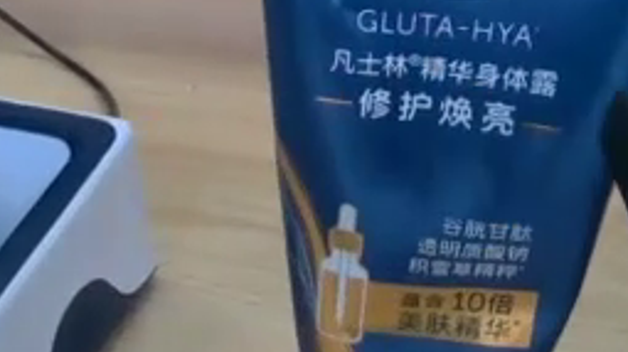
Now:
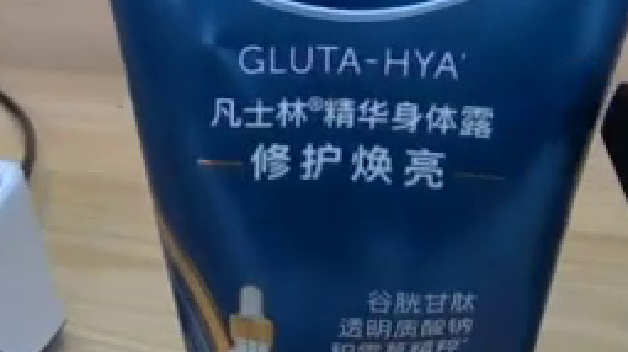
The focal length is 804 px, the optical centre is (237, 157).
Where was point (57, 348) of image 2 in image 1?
[150, 289]
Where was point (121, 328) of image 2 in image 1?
[205, 275]
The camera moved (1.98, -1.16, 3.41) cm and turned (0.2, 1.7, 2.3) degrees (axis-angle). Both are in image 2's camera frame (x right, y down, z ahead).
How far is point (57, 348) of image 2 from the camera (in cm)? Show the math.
Match in image 1: (150, 289)
Lens distortion: small
Corrected for the turn = (150, 289) rotated by (-0.2, -1.7, -2.3) degrees = (131, 296)
Parallax in x = 131 - 57 = 74 px
Pixels from centre = 131 - 237 = -106 px
Depth = (focal length * move right - pixels from centre * move ahead) / parallax = (804 * 1.98 - (-106) * 3.41) / 74 = (1591.92 - (-361.46)) / 74 = 1953.38 / 74 = 26.4 cm
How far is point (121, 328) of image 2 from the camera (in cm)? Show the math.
Match in image 1: (205, 275)
Lens distortion: small
Corrected for the turn = (205, 275) rotated by (-0.2, -1.7, -2.3) degrees = (186, 280)
Parallax in x = 186 - 121 = 65 px
Pixels from centre = 186 - 237 = -51 px
Depth = (focal length * move right - pixels from centre * move ahead) / parallax = (804 * 1.98 - (-51) * 3.41) / 65 = (1591.92 - (-173.91)) / 65 = 1765.83 / 65 = 27.2 cm
